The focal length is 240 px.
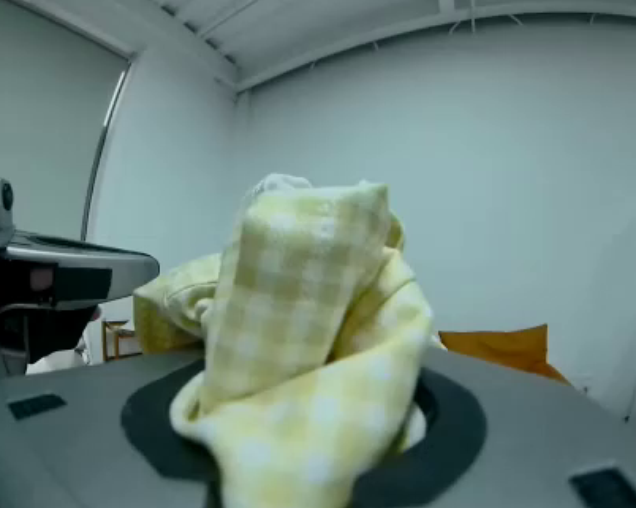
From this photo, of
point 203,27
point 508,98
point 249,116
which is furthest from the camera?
point 249,116

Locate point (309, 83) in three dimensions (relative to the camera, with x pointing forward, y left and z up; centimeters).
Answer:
(158.1, 6.2, 134.4)

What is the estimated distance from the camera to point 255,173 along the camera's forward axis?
1.783m

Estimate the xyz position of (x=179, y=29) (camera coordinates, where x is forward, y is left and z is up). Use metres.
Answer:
(1.110, 1.033, 1.605)

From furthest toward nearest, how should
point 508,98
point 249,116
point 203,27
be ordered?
point 249,116, point 203,27, point 508,98

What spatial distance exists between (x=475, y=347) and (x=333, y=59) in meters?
2.118

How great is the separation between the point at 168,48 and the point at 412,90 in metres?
1.821

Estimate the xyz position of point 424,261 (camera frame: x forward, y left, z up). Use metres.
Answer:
(1.266, -0.584, -0.055)

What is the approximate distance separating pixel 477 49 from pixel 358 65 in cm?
85.1

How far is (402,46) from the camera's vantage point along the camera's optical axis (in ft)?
4.118

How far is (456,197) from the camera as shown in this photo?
1182 millimetres

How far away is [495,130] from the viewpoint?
1.059 m

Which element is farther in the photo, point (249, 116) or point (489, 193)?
point (249, 116)

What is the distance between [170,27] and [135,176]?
1.129 metres

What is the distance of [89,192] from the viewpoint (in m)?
1.051

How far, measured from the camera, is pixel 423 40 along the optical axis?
3.901 ft

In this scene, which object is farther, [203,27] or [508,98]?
[203,27]

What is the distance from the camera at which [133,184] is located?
1.226 meters

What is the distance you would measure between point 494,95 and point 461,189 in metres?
0.642

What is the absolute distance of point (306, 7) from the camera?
3.648ft

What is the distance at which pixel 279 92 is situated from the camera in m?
1.707

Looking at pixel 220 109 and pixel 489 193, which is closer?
pixel 489 193

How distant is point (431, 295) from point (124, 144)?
2025 mm
